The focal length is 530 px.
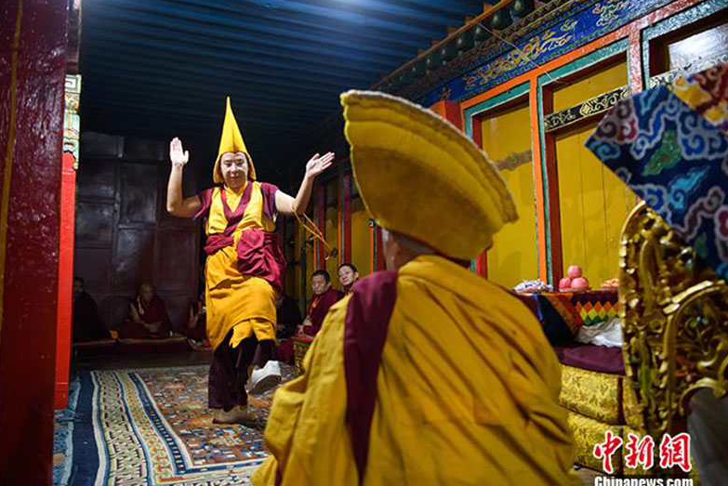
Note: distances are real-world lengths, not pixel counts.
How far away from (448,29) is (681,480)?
16.5 feet

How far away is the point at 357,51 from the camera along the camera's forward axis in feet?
19.8

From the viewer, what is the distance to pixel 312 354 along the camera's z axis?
1.28 metres

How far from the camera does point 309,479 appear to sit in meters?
1.15

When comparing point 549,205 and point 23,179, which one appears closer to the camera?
point 23,179

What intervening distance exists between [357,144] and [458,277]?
40 cm

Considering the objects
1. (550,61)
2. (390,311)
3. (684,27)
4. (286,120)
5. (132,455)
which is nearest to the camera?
(390,311)

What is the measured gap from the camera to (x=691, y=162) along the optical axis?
1.21 meters

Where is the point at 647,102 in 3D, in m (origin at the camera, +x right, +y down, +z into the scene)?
(0.68, -0.34, 1.28)

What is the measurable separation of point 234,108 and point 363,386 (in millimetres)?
7314

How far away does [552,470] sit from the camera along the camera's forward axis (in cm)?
125

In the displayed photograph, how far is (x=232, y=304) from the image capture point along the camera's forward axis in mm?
3457

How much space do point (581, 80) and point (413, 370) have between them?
4051 mm

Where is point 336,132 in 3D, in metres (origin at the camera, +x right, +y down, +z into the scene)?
(-0.43, -1.72, 8.28)

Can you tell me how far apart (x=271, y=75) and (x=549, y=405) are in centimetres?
612

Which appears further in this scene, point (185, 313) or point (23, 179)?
point (185, 313)

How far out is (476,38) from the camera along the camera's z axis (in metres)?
5.20

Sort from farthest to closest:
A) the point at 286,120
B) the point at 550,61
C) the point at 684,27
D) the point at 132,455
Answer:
the point at 286,120 → the point at 550,61 → the point at 684,27 → the point at 132,455

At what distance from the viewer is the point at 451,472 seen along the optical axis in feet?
3.77

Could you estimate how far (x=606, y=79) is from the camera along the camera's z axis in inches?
168

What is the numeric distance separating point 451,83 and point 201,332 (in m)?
5.98

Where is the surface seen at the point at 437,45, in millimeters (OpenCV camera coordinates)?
(792, -2135, 5746)
